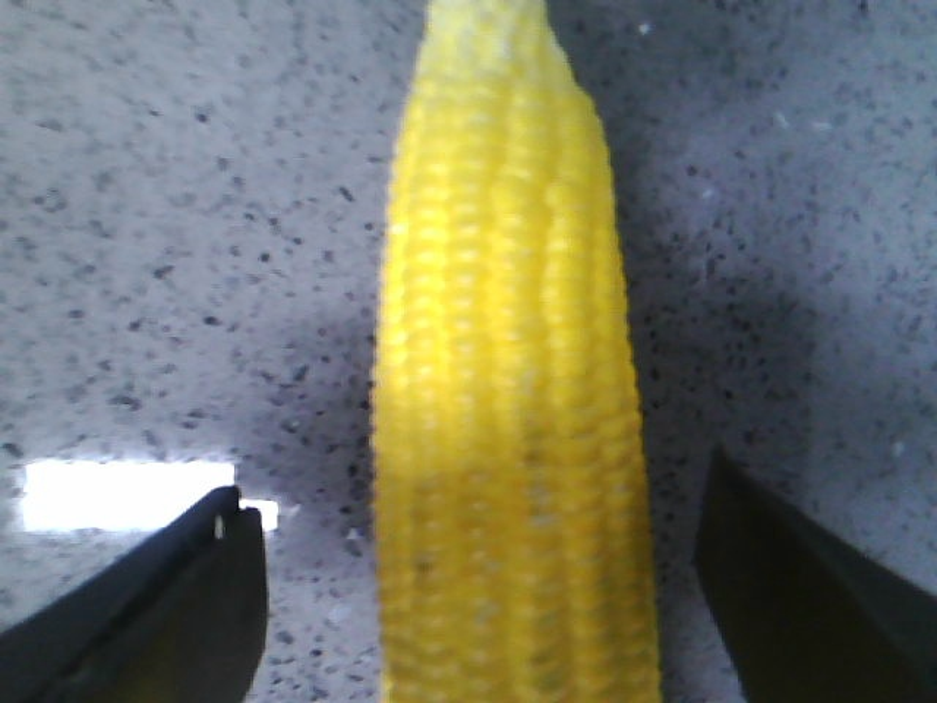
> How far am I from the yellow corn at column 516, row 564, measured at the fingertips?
approximately 1.0 centimetres
